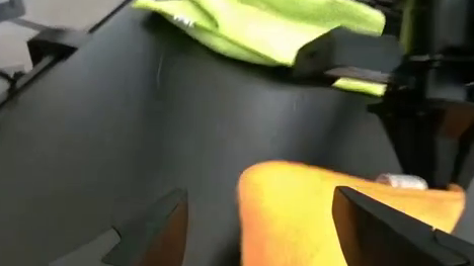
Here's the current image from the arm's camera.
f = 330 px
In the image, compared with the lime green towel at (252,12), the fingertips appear lower.
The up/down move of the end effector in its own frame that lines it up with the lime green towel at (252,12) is 67 mm up.
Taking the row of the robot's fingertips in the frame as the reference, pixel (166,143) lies above it.
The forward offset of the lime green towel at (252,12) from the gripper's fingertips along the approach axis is 311 mm.
